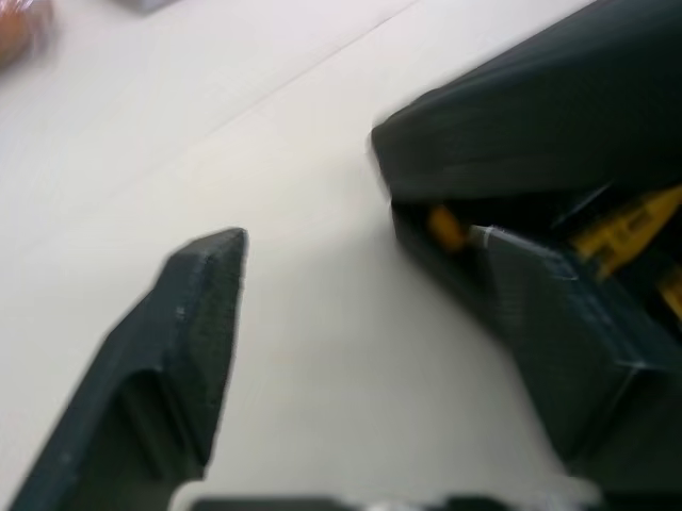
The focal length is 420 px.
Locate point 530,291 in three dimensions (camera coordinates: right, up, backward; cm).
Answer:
(3.5, -0.7, -7.7)

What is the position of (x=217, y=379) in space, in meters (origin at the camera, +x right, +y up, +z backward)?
(-0.022, -0.022, -0.073)

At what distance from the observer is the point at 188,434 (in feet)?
0.211

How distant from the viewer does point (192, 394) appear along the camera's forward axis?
0.063 m

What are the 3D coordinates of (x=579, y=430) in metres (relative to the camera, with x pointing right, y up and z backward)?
(0.038, -0.028, -0.065)

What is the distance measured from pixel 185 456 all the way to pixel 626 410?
0.068 m

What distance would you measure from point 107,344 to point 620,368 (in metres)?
0.073

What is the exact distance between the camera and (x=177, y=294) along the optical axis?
0.214 feet

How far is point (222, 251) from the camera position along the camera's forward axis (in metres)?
0.079

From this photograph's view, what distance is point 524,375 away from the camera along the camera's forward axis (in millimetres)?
80

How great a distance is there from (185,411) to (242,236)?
45 mm

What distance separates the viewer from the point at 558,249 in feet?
0.246

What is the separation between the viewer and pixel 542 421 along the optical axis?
7.5 cm

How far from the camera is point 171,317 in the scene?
0.201 feet

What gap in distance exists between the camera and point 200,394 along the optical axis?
0.066 metres

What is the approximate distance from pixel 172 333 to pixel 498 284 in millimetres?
68
